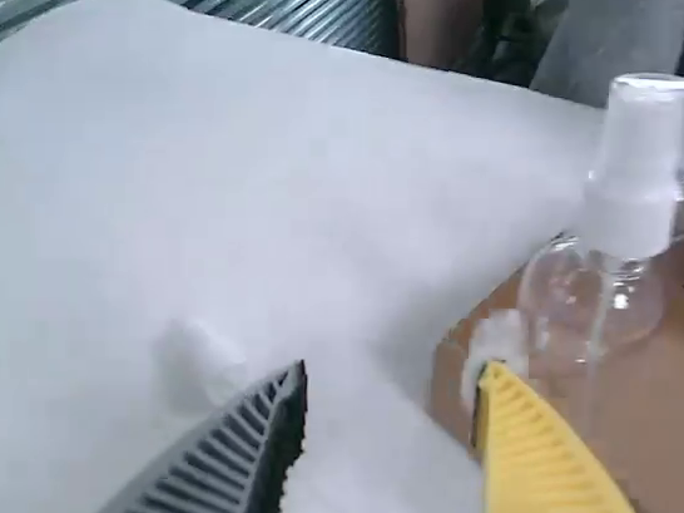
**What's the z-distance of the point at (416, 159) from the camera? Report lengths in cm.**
33.3 centimeters

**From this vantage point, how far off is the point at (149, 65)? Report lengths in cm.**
38.8 centimeters

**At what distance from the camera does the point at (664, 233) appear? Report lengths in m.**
0.147 meters

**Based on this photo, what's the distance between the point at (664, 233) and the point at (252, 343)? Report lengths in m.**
0.161 meters

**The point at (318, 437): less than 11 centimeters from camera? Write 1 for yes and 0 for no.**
0

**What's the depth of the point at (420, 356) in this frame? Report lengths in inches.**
9.4 inches

